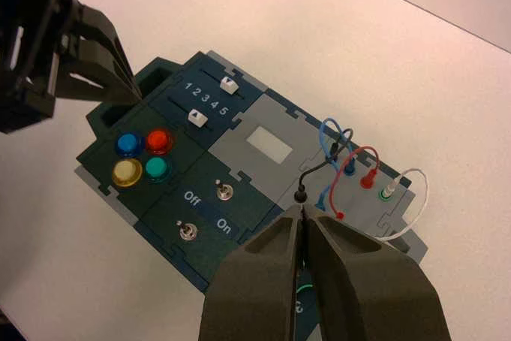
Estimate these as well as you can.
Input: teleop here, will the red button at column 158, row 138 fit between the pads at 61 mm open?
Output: yep
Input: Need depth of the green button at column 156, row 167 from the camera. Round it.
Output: 34 cm or so.
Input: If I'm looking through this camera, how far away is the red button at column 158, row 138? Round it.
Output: About 35 cm.
